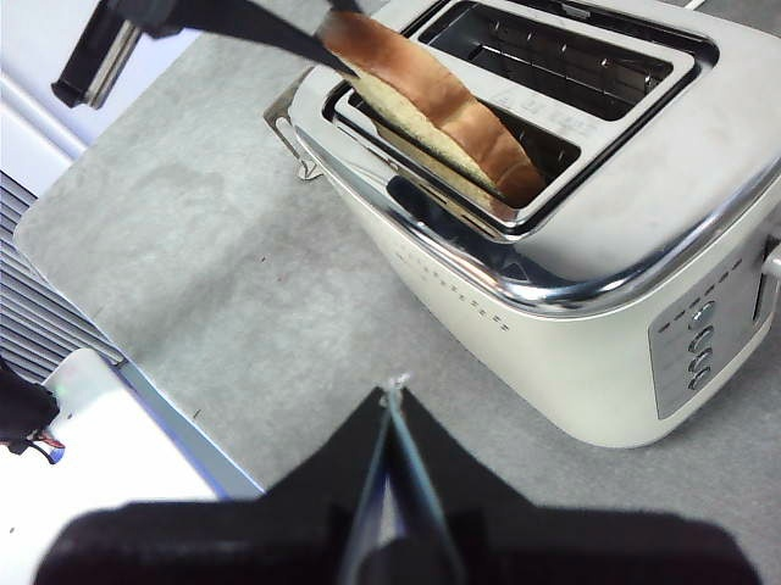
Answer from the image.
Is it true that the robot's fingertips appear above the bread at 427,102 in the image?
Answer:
No
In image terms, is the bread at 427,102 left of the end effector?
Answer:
No
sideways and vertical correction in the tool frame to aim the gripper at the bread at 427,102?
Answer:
11 millimetres right, 64 millimetres up
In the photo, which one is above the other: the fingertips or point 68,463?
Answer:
The fingertips
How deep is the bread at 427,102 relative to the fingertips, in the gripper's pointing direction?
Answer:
100 millimetres
